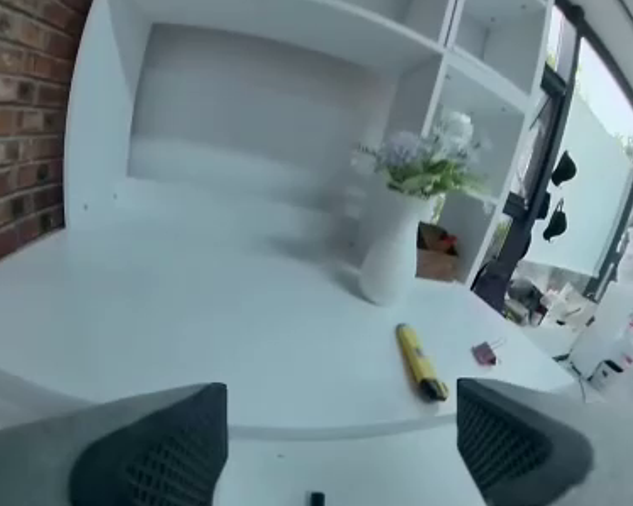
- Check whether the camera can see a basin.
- no
- Camera distance of pixel x=396, y=168? In metres, please.
- ~0.361 metres
- quick q: pixel x=544, y=285 under 3.2 metres from the cam?
- yes
- How far into the scene is the small pink binder clip, counting from the camera? In metres, please.
- ~0.342 metres
